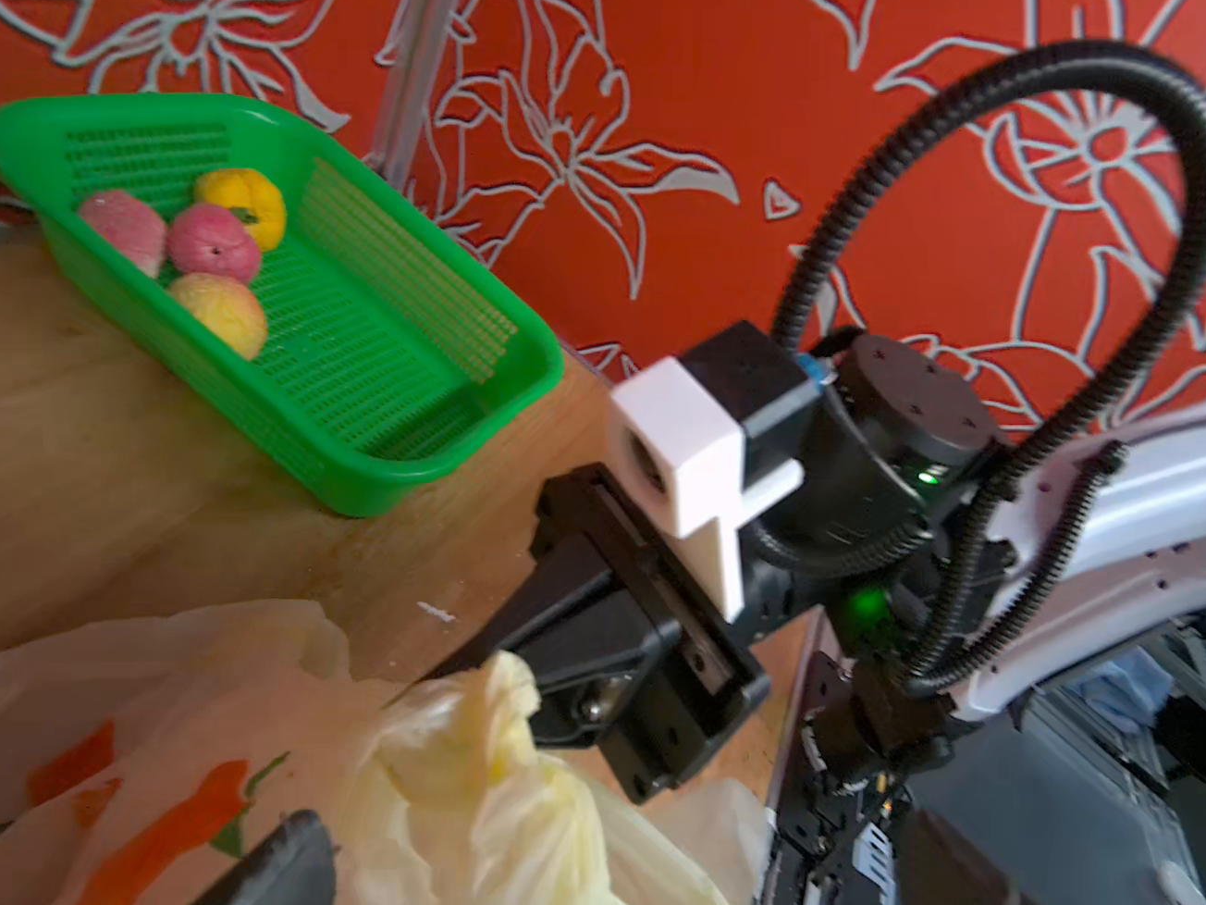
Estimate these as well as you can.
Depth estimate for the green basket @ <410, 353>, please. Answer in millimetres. approx. 606 millimetres
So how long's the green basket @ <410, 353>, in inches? approx. 14.6 inches
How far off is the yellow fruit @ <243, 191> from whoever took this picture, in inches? approx. 21.2 inches
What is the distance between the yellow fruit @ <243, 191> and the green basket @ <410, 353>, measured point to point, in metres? approx. 0.183 metres
